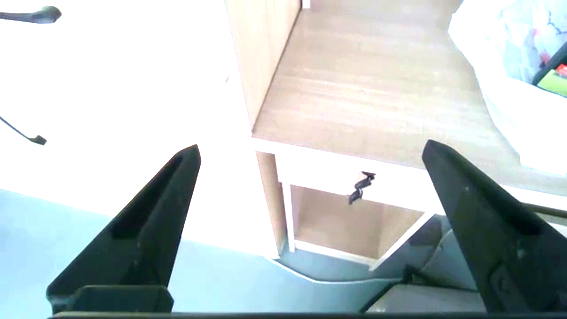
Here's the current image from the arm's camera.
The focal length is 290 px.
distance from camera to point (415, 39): 495 millimeters
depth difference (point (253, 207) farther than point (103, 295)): 522 millimeters
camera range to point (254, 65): 359 millimeters
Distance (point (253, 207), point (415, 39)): 426 millimeters
